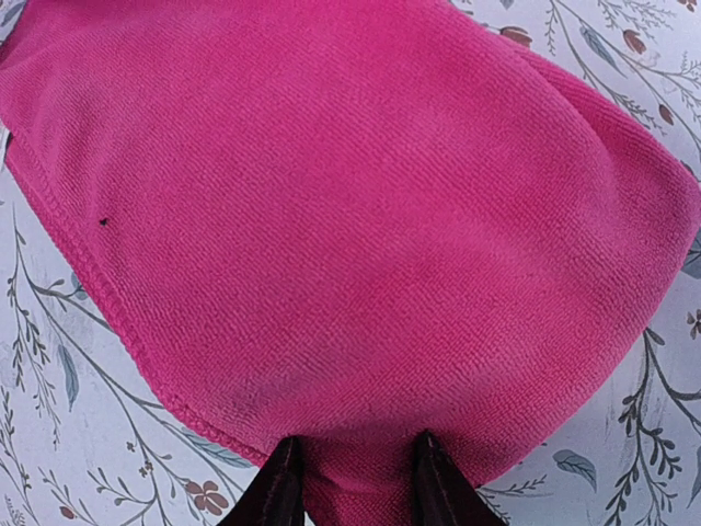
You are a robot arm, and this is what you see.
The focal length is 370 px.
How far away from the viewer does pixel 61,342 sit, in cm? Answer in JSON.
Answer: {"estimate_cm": 11.4}
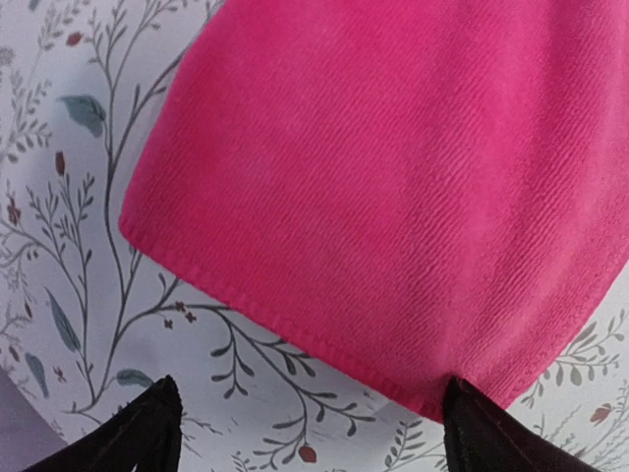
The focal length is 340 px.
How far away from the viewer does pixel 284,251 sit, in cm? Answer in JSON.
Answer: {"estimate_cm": 9.0}
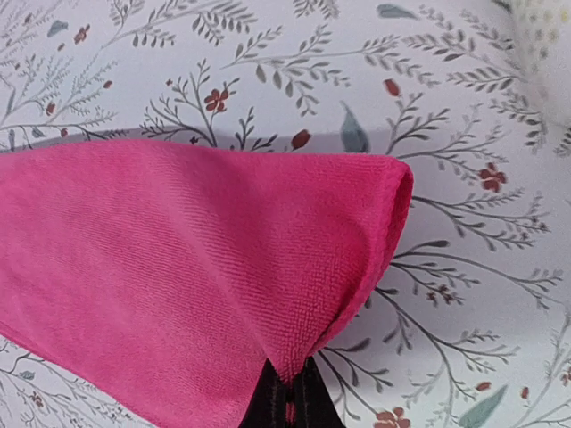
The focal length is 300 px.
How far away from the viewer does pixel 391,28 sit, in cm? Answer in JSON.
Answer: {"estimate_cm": 13.1}
